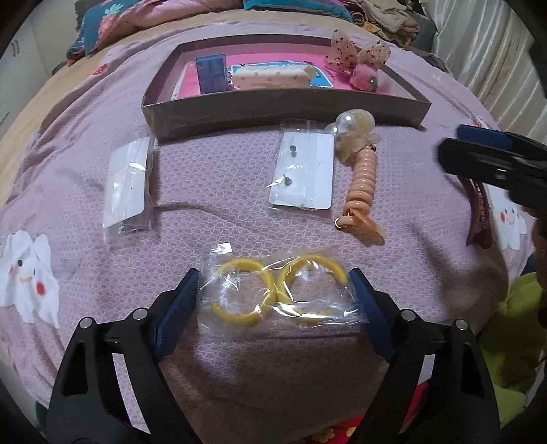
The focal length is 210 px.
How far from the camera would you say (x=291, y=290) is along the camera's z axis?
106mm

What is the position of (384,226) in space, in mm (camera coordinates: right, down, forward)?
(78, 4, 133)

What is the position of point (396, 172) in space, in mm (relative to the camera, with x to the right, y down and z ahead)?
(106, -42, 156)

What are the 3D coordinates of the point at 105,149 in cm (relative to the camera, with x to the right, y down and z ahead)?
(-16.7, -7.1, 15.1)

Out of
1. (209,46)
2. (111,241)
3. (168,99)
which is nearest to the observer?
(111,241)

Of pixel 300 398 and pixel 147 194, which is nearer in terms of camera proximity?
pixel 300 398

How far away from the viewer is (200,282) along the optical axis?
10.8 centimetres

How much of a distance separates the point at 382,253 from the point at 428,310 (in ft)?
0.184

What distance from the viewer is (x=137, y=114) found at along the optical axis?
17.6cm

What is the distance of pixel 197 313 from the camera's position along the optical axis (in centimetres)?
10.0

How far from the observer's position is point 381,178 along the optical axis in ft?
0.497

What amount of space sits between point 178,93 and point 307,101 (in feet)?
0.513

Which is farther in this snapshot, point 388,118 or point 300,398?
point 388,118

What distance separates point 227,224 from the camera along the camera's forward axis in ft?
0.419

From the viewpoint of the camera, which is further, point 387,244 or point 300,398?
point 387,244

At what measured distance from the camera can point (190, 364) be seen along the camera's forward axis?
0.288 feet

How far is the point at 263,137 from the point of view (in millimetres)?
160

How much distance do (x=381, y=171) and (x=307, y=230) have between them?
3.43 inches

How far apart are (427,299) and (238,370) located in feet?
0.422

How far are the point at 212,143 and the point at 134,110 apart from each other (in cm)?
13.2

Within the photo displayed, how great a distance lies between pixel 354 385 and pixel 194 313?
0.099 meters

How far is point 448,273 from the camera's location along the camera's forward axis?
0.119m

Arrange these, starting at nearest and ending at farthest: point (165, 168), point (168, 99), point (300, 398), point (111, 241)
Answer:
point (300, 398) < point (111, 241) < point (165, 168) < point (168, 99)
